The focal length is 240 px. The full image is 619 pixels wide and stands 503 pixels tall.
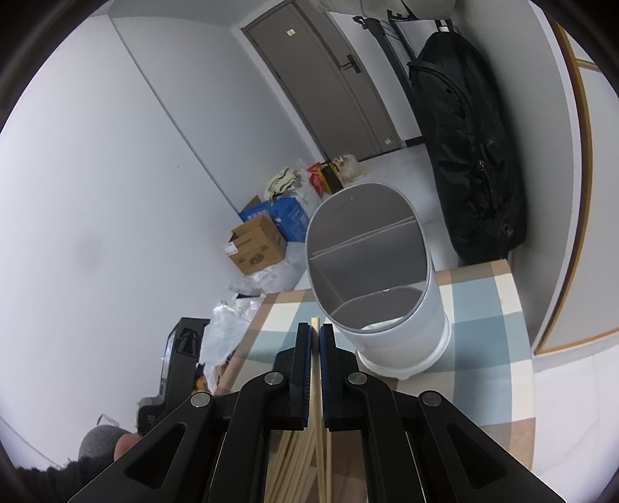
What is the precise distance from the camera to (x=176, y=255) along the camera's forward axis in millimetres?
1023

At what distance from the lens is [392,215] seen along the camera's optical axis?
8.26 inches

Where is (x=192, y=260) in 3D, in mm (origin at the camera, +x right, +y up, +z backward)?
(-623, 38, -1096)

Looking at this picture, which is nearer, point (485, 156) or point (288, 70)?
point (485, 156)

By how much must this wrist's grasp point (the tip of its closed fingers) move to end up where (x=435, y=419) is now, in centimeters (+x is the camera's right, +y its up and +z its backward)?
(3.4, -0.8, 7.6)

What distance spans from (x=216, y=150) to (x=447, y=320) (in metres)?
1.558

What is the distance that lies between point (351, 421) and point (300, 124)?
2641mm

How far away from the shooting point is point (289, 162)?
2.000m

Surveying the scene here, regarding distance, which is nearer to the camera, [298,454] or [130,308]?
[298,454]

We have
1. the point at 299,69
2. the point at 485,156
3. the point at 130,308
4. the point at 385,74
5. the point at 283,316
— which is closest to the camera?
the point at 485,156

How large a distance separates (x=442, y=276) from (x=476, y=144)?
0.203 metres

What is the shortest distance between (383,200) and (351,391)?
0.592 feet

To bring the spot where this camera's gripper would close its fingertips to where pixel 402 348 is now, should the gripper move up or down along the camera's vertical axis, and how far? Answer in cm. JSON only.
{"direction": "down", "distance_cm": 3.5}

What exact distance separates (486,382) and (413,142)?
2417 mm

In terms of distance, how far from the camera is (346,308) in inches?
8.06

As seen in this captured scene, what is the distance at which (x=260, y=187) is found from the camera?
5.375 ft

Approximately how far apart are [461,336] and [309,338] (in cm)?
21.2

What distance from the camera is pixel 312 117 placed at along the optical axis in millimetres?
2150

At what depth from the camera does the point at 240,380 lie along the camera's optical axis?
34.1 centimetres

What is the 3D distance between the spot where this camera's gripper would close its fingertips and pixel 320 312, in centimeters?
25.5

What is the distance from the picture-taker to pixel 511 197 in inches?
11.07

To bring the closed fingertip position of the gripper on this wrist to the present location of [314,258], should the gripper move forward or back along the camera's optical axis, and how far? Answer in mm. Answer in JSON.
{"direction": "forward", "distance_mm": 97}

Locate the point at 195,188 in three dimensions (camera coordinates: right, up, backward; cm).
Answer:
(-66.4, 44.4, -115.4)

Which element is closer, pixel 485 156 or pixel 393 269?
pixel 393 269

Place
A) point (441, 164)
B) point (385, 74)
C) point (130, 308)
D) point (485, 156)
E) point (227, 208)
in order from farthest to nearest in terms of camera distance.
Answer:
point (385, 74)
point (227, 208)
point (130, 308)
point (441, 164)
point (485, 156)

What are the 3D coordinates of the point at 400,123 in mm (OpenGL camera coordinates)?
(828, 1417, -1915)

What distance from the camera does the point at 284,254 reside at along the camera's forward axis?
4.145 ft
